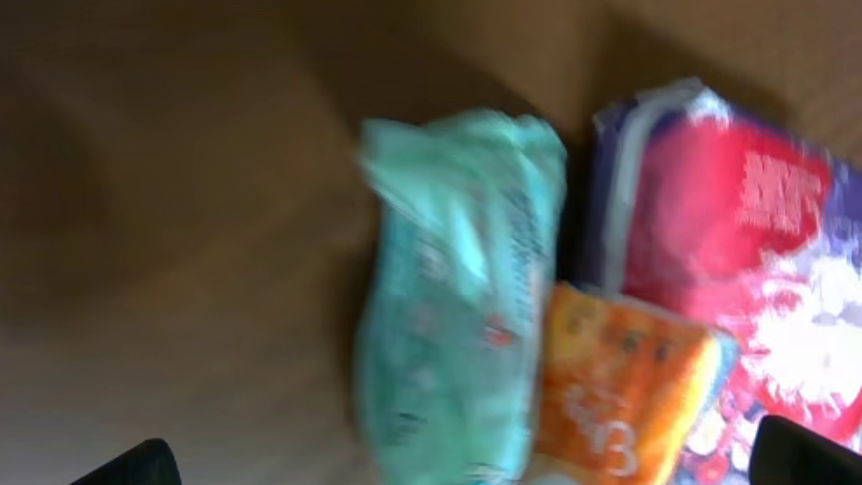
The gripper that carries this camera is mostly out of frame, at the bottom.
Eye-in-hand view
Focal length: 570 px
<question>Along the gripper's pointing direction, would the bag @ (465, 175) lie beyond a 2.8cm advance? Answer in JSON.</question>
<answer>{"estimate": true}</answer>
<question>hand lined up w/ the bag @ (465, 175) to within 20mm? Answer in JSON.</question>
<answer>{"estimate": false}</answer>
